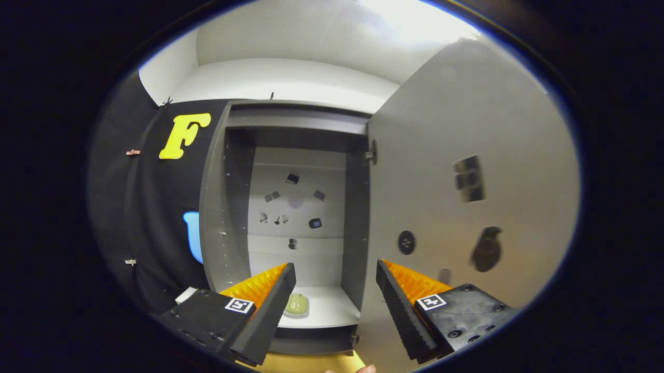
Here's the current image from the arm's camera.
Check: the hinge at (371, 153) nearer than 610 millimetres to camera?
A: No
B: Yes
B
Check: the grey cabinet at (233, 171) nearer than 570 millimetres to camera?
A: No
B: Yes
B
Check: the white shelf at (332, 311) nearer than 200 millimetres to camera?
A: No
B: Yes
A
